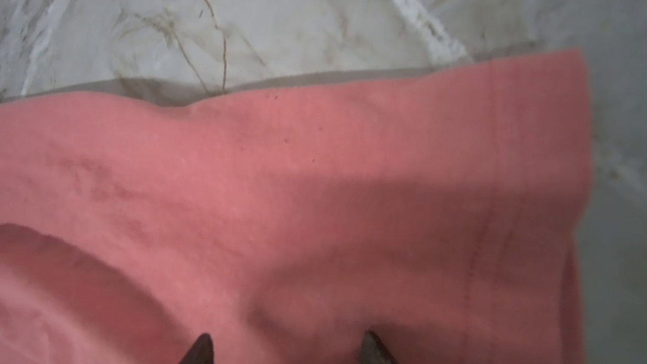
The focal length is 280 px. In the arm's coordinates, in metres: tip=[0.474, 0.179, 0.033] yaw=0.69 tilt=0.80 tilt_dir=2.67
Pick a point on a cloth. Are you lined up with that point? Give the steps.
Cloth: pixel (239, 199)
Spot straight below the gripper: (295, 340)
Offset right in the picture ≈ -0.024 m
Offset up in the picture ≈ 0.051 m
Picture right, in the arm's axes = (cos(yaw), sin(yaw)) = (cos(0.69), sin(0.69)) = (0.771, 0.637)
Picture up, in the arm's axes = (-sin(yaw), cos(yaw)) = (-0.637, 0.771)
Move = offset right × picture right + offset up × picture up = -0.024 × (0.771, 0.637) + 0.051 × (-0.637, 0.771) = (-0.051, 0.024) m
Target = tip + move = (0.474, 0.179) + (-0.051, 0.024) = (0.423, 0.203) m
Distance to move = √((-0.051)² + 0.024²) = 0.056 m
Lined up (within 0.02 m)? 0.056 ≥ 0.02, so no
